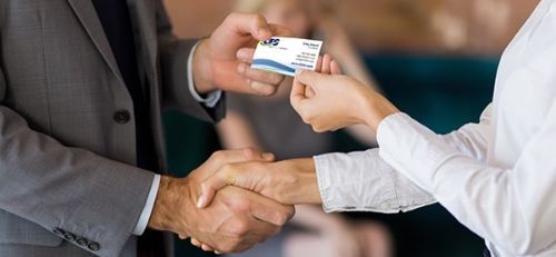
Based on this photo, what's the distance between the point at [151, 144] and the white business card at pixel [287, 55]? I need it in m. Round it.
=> 0.3 m.
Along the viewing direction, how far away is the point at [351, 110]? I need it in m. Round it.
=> 1.5 m.
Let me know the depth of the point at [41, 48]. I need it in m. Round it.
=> 1.6 m.
